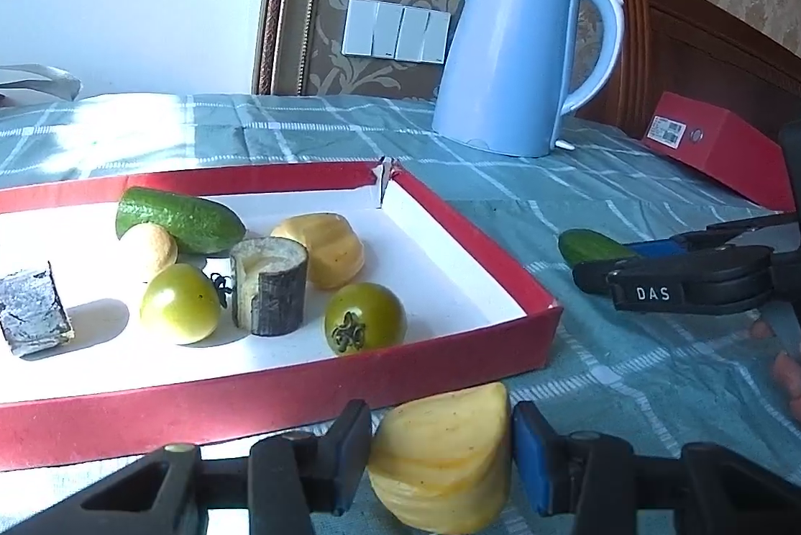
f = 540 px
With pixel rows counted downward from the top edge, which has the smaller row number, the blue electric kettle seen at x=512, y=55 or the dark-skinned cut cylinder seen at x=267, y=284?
the blue electric kettle

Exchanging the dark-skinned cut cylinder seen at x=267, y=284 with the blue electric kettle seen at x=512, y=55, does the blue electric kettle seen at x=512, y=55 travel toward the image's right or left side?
left

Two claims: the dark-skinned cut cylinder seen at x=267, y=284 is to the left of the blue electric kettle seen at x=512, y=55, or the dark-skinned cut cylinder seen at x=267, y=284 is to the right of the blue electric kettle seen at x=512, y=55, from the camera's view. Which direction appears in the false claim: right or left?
right

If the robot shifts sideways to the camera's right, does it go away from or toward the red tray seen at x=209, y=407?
away from

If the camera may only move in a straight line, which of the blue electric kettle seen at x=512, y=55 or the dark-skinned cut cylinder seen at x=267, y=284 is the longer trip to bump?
the blue electric kettle

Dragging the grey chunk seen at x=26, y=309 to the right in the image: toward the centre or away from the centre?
toward the centre

